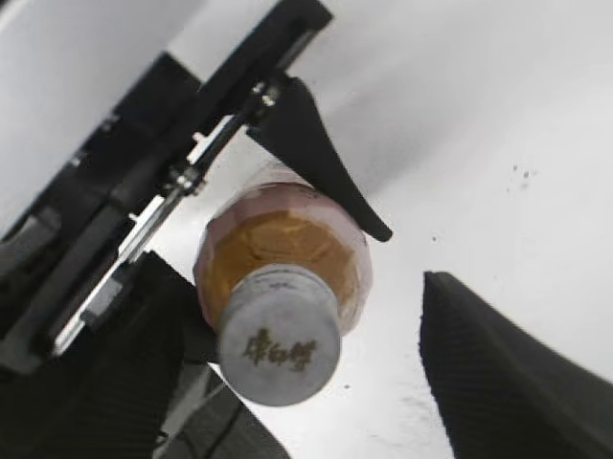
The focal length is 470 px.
sideways + vertical offset from gripper axis to the cap at (279, 349)
Measure in cm.
I'd say 0.6 centimeters to the left and 0.2 centimeters down.
